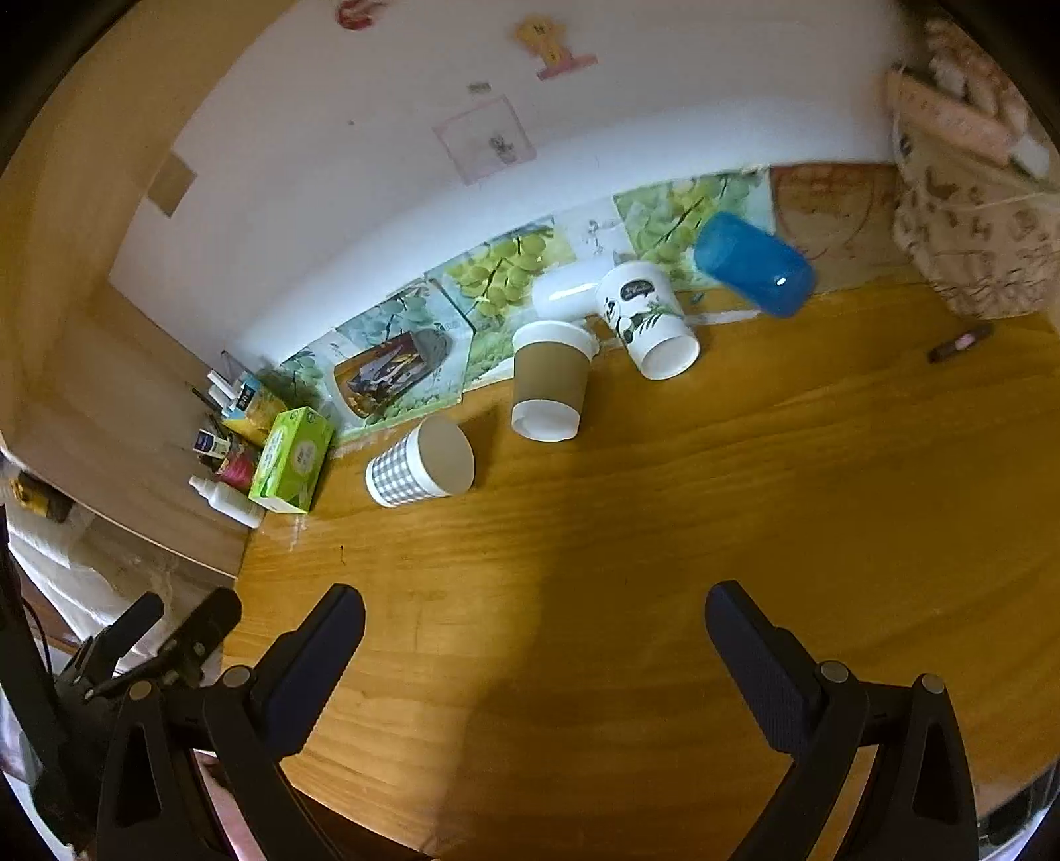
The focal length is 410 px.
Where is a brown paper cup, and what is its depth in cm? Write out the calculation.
Position in the image: (554, 354)
Endpoints: (554, 441), (556, 321)
Size in pixels = √((556 − 554)² + (441 − 321)²) = 120 px
True size ≈ 9.7 cm
Depth = focal length × true size / size in pixels = 410 × 9.7 / 120 = 33.1 cm
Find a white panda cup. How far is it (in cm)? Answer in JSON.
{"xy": [638, 303], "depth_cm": 29.4}
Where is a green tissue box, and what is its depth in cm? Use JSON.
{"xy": [296, 446], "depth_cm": 44.7}
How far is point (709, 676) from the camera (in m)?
0.21
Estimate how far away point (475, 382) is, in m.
0.42
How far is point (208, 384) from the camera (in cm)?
48.7
